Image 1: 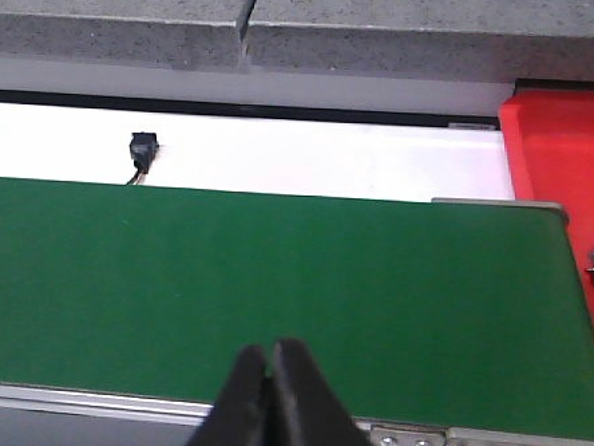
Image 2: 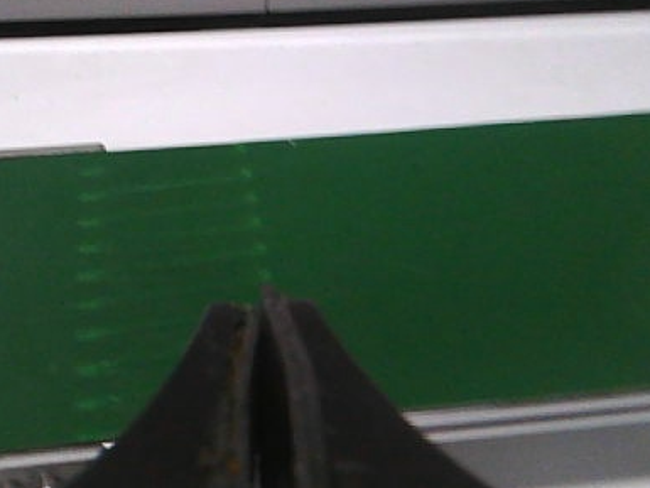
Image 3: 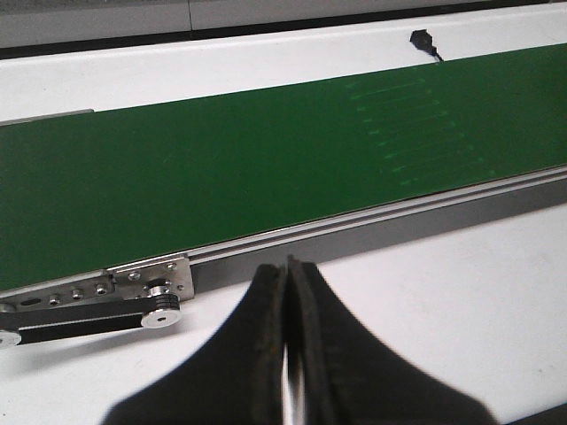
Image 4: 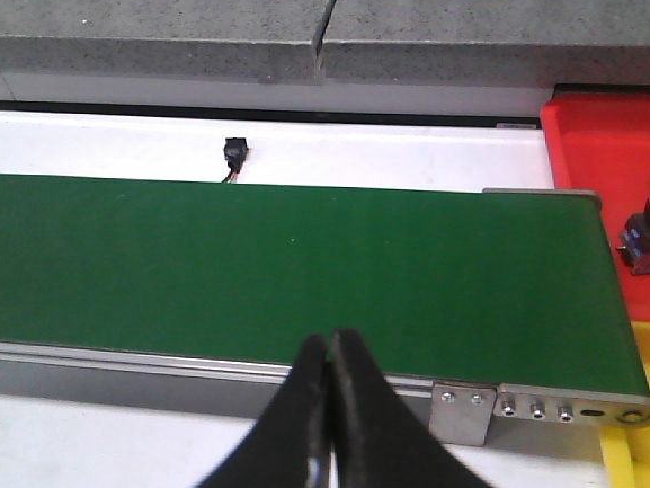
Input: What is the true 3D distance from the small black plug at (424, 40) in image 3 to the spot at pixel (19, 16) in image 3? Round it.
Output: 48 cm
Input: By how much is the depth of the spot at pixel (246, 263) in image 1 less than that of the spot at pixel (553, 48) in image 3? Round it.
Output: 9 cm
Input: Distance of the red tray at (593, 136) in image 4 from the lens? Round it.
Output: 53 cm
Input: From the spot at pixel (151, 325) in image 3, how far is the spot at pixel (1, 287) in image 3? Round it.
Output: 10 cm
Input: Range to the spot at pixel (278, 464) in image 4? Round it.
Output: 7 cm
